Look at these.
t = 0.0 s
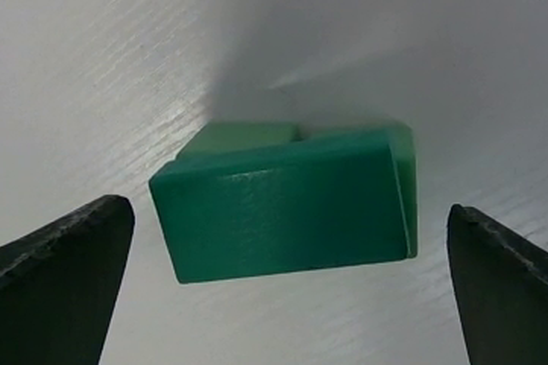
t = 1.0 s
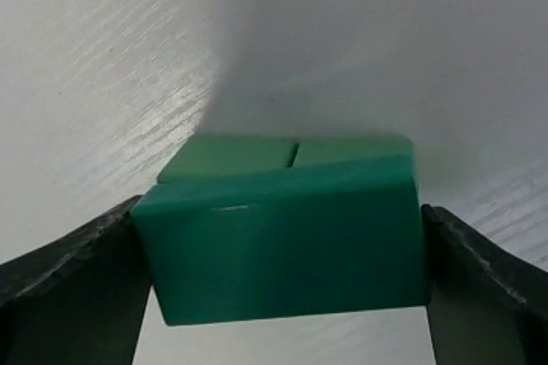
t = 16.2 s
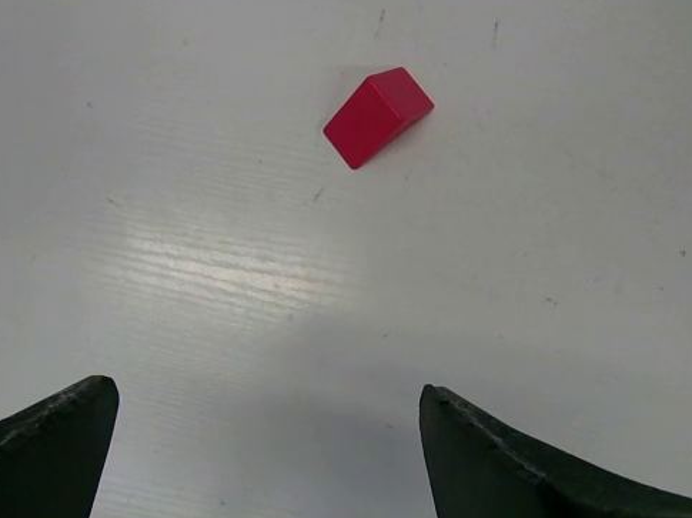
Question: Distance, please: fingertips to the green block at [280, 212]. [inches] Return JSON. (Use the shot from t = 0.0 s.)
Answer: {"answer_in": 0.3}

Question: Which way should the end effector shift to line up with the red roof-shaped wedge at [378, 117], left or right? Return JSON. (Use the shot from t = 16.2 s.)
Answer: {"answer": "right"}

